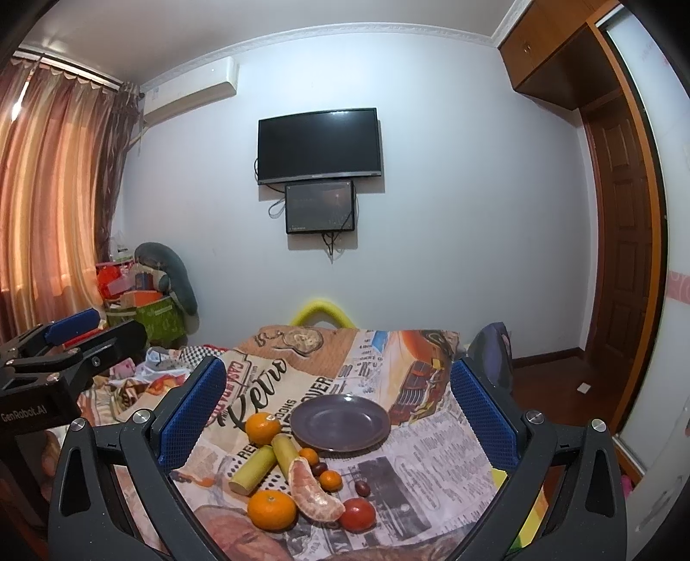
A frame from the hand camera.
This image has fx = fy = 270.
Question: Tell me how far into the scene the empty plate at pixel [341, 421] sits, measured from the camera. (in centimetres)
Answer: Roughly 49 cm.

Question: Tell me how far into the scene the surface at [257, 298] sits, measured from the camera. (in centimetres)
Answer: Roughly 164 cm.

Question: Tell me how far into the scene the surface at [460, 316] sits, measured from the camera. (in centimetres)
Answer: Roughly 154 cm.

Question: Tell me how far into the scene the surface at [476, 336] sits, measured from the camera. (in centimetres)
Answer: Roughly 148 cm.

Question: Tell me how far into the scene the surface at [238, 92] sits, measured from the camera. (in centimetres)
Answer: Roughly 141 cm.

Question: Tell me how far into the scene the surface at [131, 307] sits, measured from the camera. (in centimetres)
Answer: Roughly 125 cm.

